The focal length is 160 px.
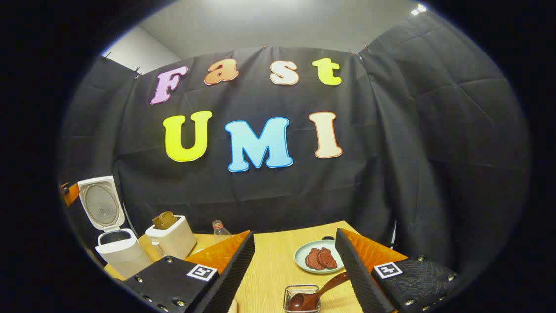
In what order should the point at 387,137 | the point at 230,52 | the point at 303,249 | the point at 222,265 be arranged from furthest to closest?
the point at 230,52, the point at 387,137, the point at 303,249, the point at 222,265

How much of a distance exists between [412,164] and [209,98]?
50.72 inches

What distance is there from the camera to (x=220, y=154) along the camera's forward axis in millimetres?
892

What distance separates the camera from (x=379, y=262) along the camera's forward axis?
0.199 feet

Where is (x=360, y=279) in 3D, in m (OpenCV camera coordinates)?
(0.045, 0.079, 0.055)

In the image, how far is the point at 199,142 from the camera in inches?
34.66

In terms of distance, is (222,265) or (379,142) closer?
(222,265)

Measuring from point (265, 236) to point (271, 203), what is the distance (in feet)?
0.787

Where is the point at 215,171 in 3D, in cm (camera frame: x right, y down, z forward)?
(-36.3, 9.1, 87.8)

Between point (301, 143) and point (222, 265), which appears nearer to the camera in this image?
point (222, 265)

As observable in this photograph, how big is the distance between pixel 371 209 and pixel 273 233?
1.950 ft

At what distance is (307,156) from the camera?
91.9 centimetres

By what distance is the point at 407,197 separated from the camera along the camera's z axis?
23.92 inches

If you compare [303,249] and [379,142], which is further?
[379,142]

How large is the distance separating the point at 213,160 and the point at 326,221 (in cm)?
79.6

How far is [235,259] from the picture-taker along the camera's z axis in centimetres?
8.2

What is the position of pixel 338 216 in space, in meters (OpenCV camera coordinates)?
(0.367, 0.418, 0.866)

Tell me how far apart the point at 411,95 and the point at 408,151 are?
1.270 ft

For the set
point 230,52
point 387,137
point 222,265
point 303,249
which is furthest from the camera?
point 230,52

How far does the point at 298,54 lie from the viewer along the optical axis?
1035 millimetres

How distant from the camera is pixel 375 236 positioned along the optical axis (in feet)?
2.344

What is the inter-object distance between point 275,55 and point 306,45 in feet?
1.161

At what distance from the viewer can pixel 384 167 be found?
80.0 cm
